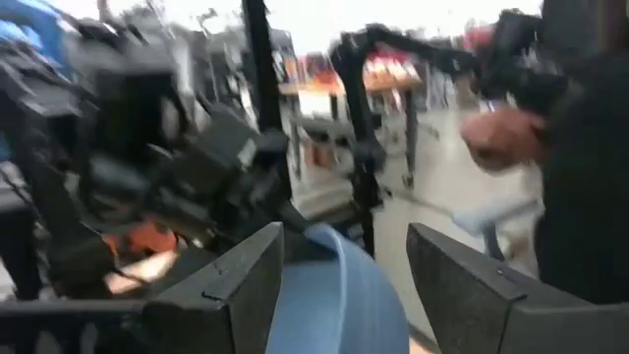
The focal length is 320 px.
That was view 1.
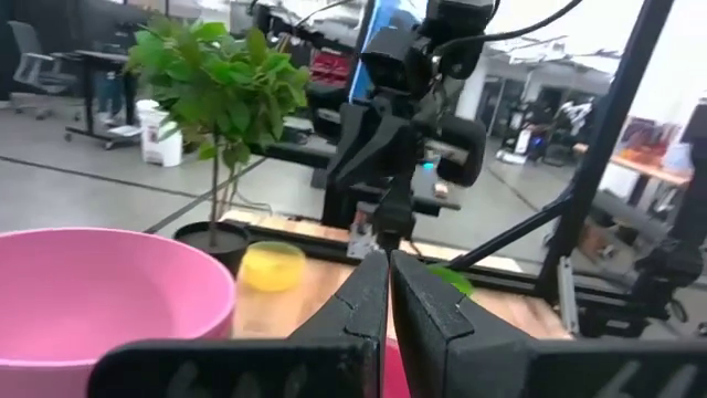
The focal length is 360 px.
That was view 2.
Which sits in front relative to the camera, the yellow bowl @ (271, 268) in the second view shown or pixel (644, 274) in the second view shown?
Should be the yellow bowl @ (271, 268) in the second view shown.

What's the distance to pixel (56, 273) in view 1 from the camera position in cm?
Somewhere near 45.1 cm.

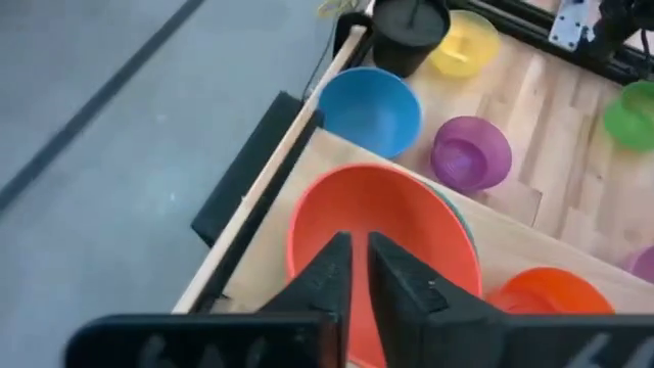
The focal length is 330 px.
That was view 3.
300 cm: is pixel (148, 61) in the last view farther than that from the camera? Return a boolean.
False

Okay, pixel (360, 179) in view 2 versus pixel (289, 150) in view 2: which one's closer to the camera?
Pixel (360, 179) in view 2 is closer.

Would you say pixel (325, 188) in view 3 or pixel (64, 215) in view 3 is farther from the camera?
Pixel (64, 215) in view 3 is further.

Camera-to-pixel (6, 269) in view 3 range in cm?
About 123.6 cm from the camera.

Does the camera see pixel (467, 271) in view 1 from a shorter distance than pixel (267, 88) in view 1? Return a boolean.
True

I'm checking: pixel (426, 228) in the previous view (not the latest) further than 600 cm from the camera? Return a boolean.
False

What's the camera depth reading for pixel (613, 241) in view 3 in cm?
Depth: 49.7 cm.

